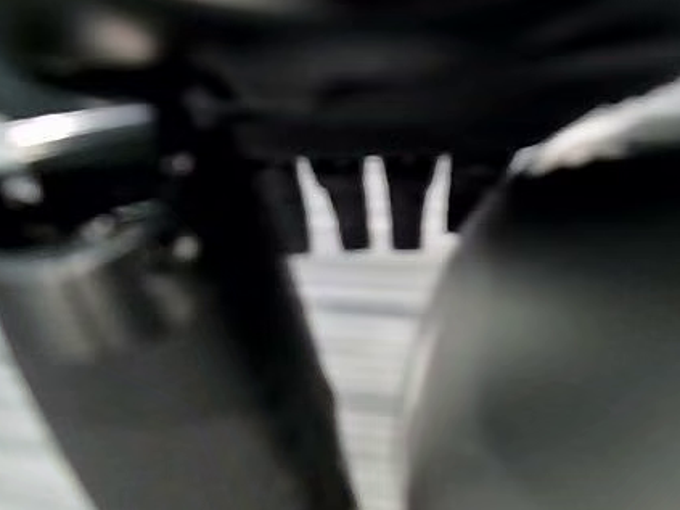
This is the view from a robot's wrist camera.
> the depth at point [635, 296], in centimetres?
7.8 centimetres
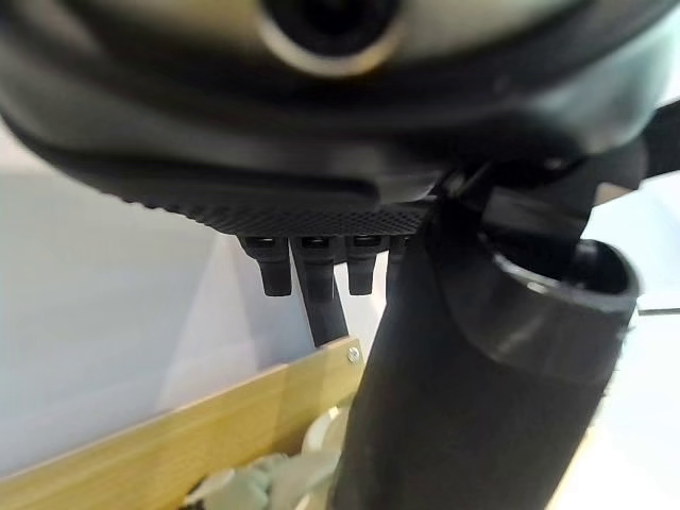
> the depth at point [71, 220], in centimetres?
18.3 centimetres
